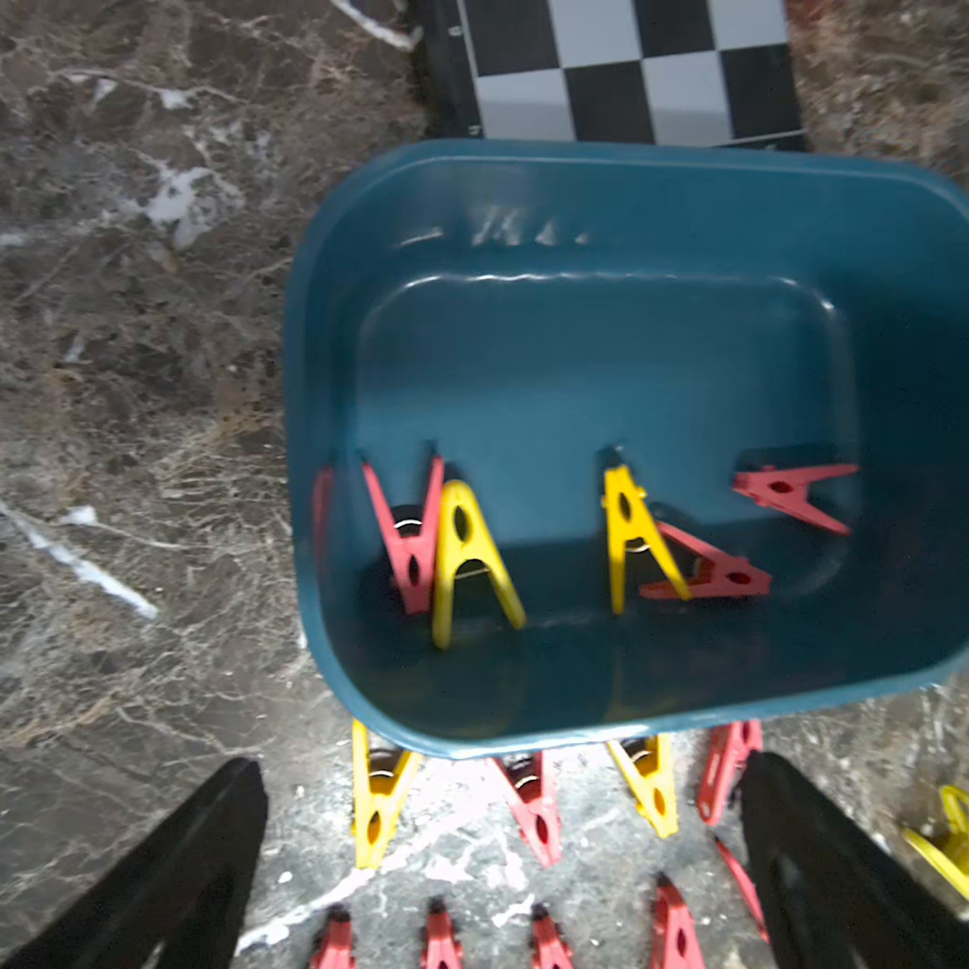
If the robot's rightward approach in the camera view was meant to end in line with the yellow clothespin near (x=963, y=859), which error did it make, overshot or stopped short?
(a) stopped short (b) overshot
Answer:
(a)
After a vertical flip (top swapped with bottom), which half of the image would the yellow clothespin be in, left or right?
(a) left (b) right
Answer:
(b)
